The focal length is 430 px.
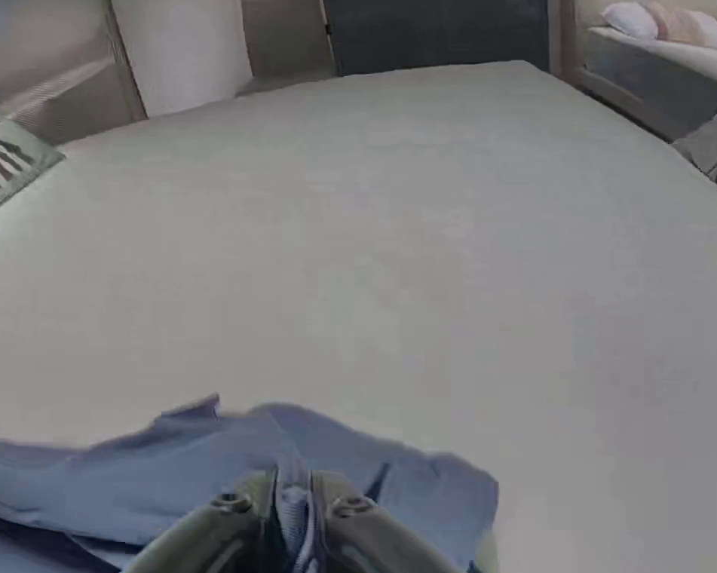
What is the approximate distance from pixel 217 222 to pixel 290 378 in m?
0.30

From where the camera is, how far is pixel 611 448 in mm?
236

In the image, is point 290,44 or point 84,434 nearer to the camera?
point 84,434

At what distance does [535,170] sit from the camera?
0.55 m

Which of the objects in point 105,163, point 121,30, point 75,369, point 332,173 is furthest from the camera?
point 121,30

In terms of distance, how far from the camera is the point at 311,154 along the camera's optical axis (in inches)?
26.77

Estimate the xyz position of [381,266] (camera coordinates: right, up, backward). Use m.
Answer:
(0.023, 0.019, -0.413)

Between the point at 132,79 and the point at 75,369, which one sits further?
the point at 132,79

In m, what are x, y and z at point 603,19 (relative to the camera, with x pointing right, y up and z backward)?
(1.566, 1.624, -2.063)

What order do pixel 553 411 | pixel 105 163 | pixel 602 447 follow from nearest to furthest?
1. pixel 602 447
2. pixel 553 411
3. pixel 105 163

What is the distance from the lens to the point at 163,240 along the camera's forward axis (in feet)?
1.70

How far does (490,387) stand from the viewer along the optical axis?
289mm

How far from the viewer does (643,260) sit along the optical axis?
1.233ft

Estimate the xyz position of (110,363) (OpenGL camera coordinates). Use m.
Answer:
(-0.227, -0.071, -0.345)

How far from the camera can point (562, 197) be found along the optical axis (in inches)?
19.09

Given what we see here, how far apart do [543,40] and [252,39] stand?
194.5 cm

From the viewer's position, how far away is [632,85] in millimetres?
1814

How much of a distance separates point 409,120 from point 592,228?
1.468 feet

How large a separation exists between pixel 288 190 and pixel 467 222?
0.26 m

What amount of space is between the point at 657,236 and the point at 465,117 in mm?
450

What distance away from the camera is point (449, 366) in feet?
1.01

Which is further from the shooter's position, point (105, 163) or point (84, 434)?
point (105, 163)

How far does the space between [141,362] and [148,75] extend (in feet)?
9.13
